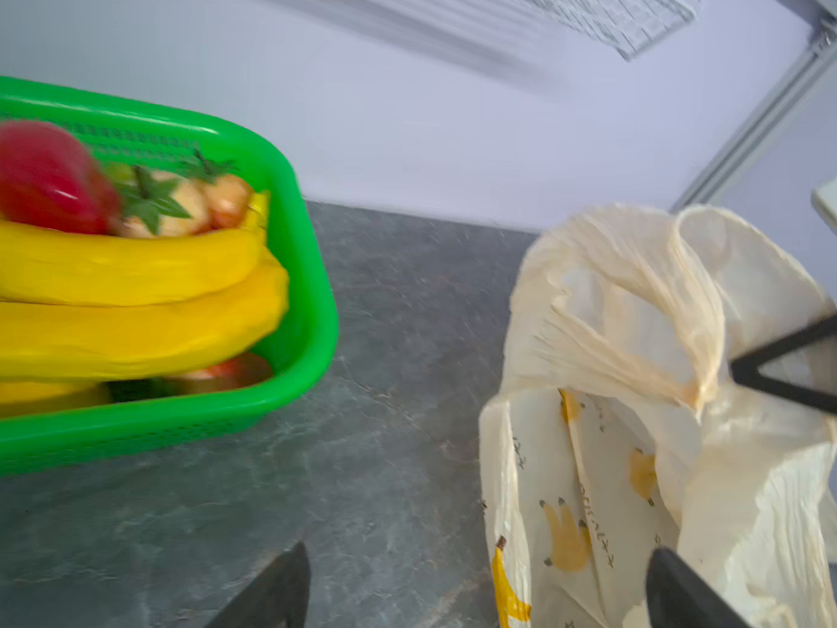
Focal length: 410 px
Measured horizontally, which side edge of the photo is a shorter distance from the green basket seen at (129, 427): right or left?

left

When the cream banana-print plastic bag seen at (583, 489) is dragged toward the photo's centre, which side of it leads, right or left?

left

